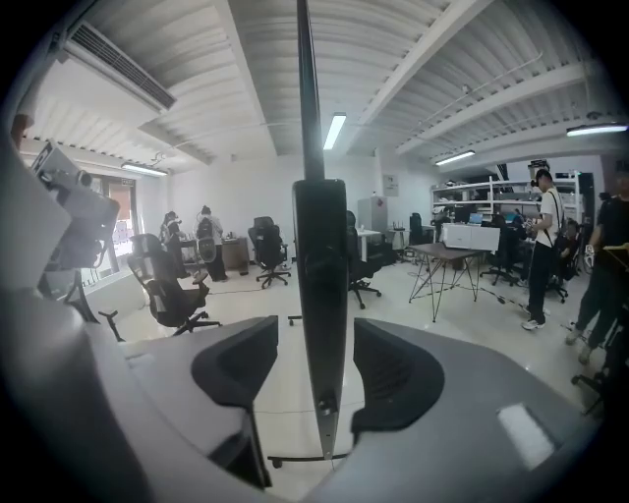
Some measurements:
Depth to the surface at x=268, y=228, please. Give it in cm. ~228.5 centimeters.
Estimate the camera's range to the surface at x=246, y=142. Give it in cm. ~271.4 centimeters.
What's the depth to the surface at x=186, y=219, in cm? ~316.2 centimeters.
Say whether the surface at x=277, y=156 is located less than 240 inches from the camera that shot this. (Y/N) Y.
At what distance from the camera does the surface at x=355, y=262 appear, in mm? ~1664 millimeters.
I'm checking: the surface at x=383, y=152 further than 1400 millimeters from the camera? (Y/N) Y.
